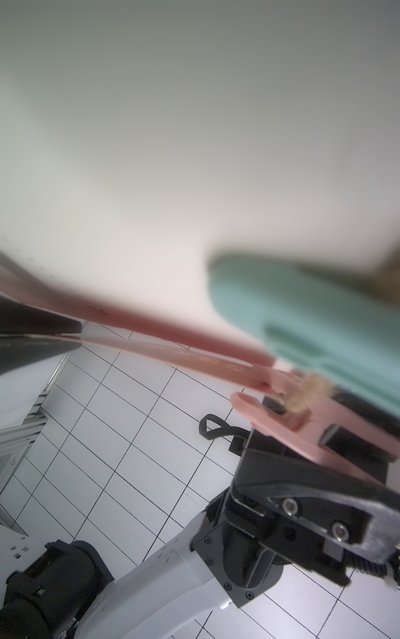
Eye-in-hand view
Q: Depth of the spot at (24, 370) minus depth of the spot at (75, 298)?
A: The depth of the spot at (24, 370) exceeds that of the spot at (75, 298) by 41.3 cm.
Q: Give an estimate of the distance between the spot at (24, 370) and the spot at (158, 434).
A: The actual distance between the spot at (24, 370) and the spot at (158, 434) is close to 32.5 cm.
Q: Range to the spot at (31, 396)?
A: The range from the camera to the spot at (31, 396) is 55.4 cm.
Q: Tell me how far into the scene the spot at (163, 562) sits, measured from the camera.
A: The range from the camera to the spot at (163, 562) is 22.5 cm.
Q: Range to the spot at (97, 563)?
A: The spot at (97, 563) sits 30.2 cm from the camera.
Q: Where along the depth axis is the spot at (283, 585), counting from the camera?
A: The distance from the camera to the spot at (283, 585) is 44.2 cm.
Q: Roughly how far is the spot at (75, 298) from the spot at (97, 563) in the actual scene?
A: Taking depth into account, the spot at (75, 298) and the spot at (97, 563) are 40.4 cm apart.
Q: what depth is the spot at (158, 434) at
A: The camera sees the spot at (158, 434) at a depth of 55.6 cm.
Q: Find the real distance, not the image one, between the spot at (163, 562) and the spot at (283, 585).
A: Measured in 3D, the distance from the spot at (163, 562) to the spot at (283, 585) is 39.9 cm.
